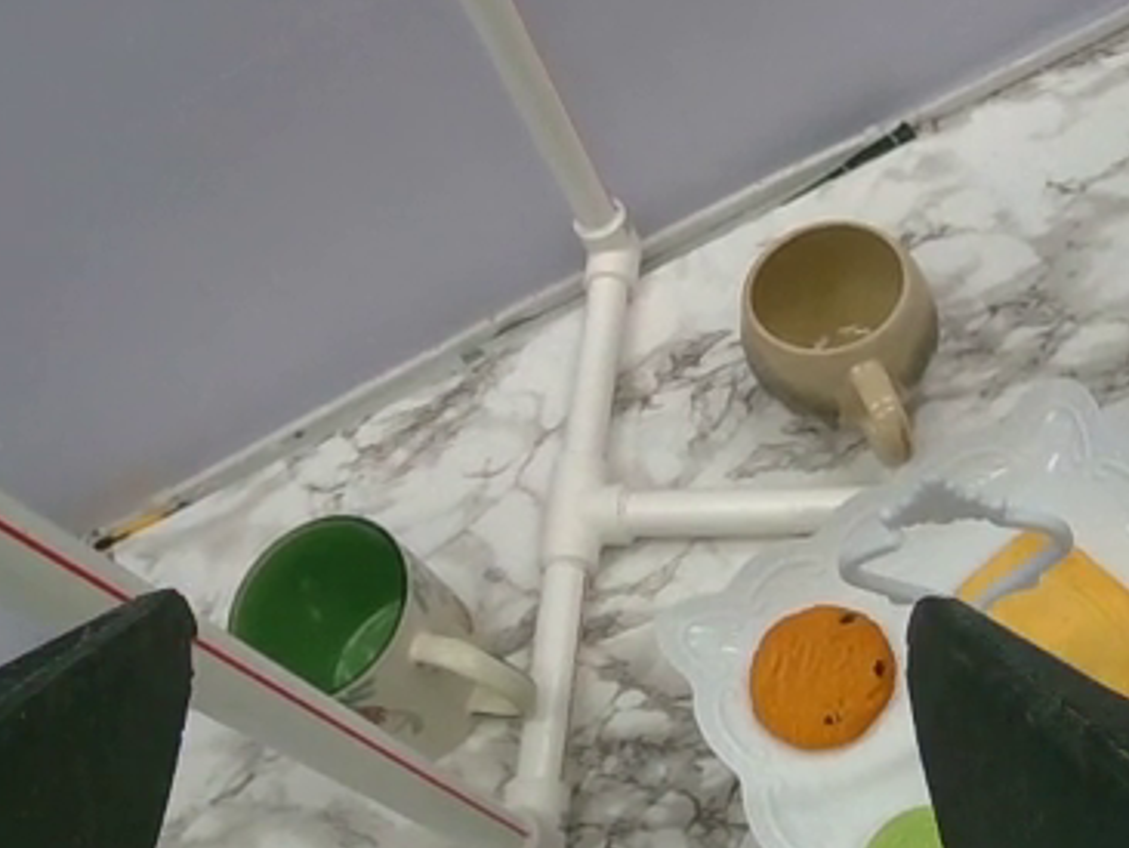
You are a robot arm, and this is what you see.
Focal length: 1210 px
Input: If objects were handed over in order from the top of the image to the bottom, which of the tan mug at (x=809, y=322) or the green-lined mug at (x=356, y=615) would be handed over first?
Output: The tan mug
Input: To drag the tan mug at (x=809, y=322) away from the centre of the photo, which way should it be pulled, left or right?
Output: Right
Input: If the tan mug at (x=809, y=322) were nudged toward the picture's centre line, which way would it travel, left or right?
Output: Left
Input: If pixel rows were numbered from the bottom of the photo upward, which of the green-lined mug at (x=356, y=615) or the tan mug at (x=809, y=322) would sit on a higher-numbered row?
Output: The tan mug
